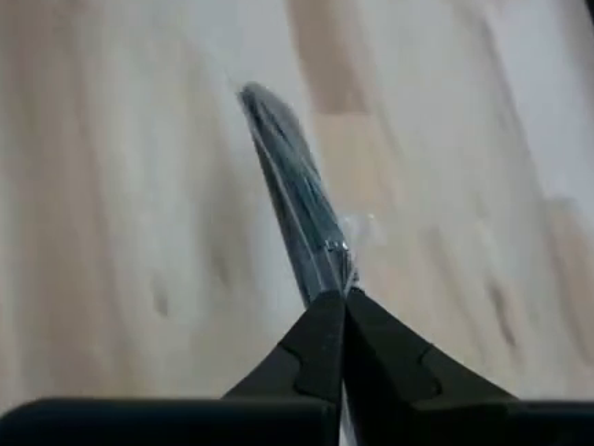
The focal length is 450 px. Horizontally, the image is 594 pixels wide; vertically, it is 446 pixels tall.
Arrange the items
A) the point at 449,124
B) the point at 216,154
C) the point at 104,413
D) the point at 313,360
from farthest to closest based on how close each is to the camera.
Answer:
1. the point at 449,124
2. the point at 216,154
3. the point at 313,360
4. the point at 104,413

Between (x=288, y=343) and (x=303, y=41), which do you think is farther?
(x=303, y=41)

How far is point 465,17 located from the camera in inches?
10.51

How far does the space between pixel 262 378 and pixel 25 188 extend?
0.15 m

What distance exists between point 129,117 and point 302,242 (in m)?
0.10

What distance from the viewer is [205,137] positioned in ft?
0.64

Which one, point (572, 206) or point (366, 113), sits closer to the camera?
point (366, 113)

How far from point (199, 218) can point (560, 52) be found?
0.849 ft

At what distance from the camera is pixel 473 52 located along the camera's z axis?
262mm

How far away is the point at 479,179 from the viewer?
0.792 ft

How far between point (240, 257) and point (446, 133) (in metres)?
0.13

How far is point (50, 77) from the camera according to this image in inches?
7.09

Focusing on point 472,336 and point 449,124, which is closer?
point 472,336

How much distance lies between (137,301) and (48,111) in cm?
8.3

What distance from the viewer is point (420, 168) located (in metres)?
0.23

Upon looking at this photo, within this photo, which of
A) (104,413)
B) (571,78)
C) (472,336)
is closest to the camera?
(104,413)

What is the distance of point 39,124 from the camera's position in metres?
0.17

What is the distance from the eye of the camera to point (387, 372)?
6.7 centimetres

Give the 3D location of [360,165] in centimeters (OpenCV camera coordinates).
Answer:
(3.1, -2.8, 21.8)

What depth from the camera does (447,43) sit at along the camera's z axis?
257 mm

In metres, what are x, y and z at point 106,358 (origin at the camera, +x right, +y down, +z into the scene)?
(-0.070, 0.050, 0.163)

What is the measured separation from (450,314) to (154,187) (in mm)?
149

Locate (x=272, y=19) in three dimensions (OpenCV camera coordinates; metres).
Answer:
(-0.012, -0.100, 0.222)
